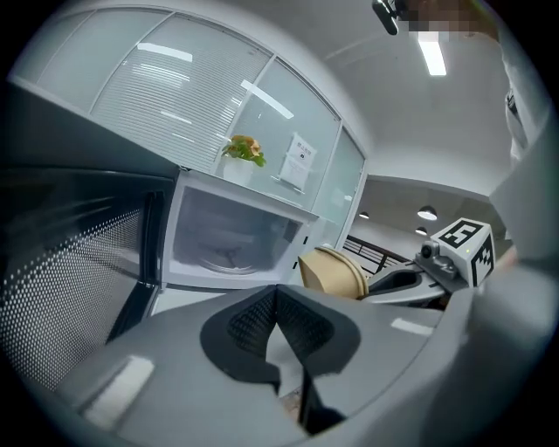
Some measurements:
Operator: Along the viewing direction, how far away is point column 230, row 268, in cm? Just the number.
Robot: 31
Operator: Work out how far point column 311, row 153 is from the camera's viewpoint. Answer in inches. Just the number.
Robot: 49
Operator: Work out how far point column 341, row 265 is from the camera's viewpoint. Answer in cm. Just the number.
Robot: 16
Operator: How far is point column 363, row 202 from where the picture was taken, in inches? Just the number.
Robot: 176
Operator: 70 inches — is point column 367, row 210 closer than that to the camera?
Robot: no
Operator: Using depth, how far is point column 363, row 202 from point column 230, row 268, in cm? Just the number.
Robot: 545
